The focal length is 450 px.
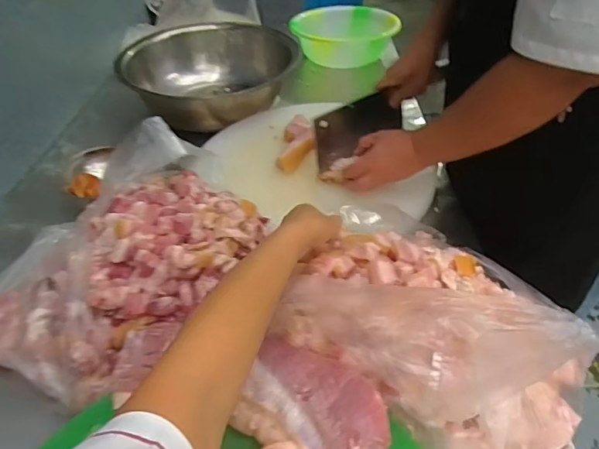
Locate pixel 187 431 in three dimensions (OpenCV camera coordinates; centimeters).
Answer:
(-6.3, 11.6, 25.1)

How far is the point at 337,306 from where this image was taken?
0.442 metres

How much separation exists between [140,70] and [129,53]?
0.042 m

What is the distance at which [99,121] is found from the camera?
1125 mm

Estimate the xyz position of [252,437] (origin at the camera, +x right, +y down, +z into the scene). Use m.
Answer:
(-0.043, 0.195, 0.411)

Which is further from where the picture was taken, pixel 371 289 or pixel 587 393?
pixel 587 393

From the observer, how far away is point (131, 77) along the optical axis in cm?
98.2

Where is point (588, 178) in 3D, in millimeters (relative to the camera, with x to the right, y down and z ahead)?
(410, -65, 636)

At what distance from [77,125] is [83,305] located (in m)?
0.676

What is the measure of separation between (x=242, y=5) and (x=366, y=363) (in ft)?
3.586

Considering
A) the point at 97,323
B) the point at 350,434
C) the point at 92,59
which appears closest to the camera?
the point at 350,434

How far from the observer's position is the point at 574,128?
632mm

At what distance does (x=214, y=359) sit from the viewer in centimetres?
28.6

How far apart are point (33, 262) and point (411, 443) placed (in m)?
0.531

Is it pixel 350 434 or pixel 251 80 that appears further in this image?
pixel 251 80

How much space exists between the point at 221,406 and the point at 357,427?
0.500ft

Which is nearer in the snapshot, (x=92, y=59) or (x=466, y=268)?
(x=466, y=268)

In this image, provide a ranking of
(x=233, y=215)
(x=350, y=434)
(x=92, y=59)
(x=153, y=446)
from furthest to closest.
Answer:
(x=92, y=59) → (x=233, y=215) → (x=350, y=434) → (x=153, y=446)

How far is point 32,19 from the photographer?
3.004 feet

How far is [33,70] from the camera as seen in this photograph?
89.2cm

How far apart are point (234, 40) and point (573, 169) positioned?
2.569ft

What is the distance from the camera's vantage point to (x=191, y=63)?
43.40 inches

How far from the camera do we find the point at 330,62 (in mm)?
1166
